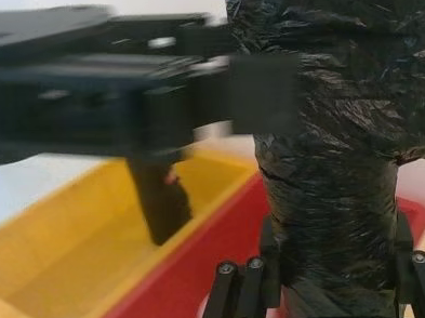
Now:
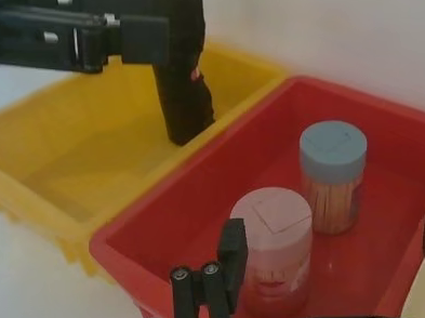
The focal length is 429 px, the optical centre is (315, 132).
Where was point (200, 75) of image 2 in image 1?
[176, 177]
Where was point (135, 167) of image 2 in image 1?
[118, 271]
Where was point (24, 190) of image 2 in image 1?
[8, 309]
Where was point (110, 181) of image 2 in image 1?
[94, 288]
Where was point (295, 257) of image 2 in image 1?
out of view
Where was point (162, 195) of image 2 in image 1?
[139, 299]
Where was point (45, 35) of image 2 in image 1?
moved
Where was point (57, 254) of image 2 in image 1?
out of view
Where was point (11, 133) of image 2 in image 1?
out of view
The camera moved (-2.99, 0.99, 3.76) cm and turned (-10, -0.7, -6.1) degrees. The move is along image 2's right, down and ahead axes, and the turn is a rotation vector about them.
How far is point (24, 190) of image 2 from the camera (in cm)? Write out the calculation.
In image 1: (8, 309)
Lens distortion: small
With the camera's turn undone = (8, 309) rotated by (10, 0.7, 6.1) degrees = (18, 195)
Disparity in x = 18 - 24 = -6 px, too small to triangulate
Depth by eye ≈ 28.8 cm
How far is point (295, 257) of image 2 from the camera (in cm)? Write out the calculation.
In image 1: out of view, so can't triangulate
Depth by eye ≈ 25.0 cm
